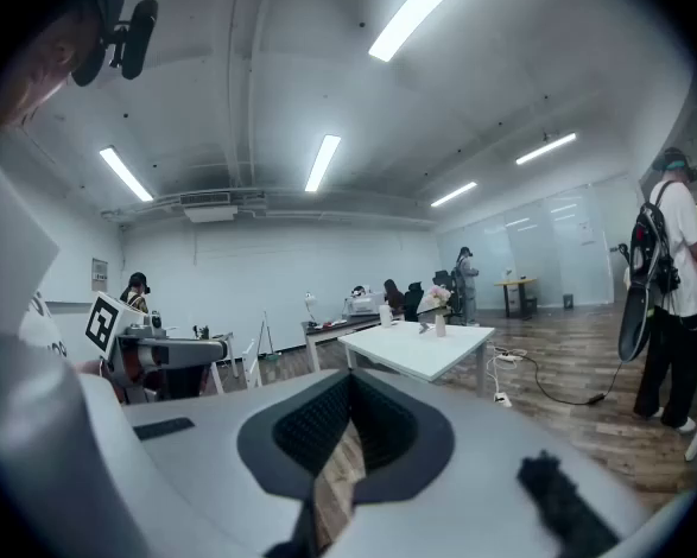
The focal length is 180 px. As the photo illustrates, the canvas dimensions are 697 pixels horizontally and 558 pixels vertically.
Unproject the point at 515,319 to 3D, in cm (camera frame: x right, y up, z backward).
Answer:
(327.2, -80.2, -267.3)

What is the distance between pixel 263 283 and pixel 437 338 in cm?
343.8

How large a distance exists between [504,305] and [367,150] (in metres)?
4.790

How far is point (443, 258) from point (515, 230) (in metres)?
2.329

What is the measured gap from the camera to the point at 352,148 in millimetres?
2932

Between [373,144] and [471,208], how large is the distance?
331.7 cm

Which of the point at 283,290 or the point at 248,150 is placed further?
the point at 283,290

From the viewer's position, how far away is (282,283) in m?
3.654

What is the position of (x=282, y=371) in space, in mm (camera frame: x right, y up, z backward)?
(-1067, -1465, -2591)

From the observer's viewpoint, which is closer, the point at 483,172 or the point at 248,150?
the point at 248,150

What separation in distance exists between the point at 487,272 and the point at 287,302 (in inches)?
196.54

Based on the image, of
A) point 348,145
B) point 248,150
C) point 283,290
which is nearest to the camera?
point 248,150

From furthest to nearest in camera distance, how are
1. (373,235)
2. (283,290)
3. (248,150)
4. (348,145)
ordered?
(373,235), (283,290), (348,145), (248,150)

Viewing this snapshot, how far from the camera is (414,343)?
3.097 feet

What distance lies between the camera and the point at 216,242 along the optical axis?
322.4cm

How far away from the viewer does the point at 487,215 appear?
3840 mm

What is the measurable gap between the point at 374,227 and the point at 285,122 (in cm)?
328.9

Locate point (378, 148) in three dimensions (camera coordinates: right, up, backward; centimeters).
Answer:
(56.2, 253.4, -301.5)

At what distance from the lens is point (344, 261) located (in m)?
4.278

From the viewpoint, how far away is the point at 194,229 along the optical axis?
119.84 inches

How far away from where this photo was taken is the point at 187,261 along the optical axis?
2.924m

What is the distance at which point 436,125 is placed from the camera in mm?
2467

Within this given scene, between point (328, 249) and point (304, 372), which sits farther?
point (328, 249)
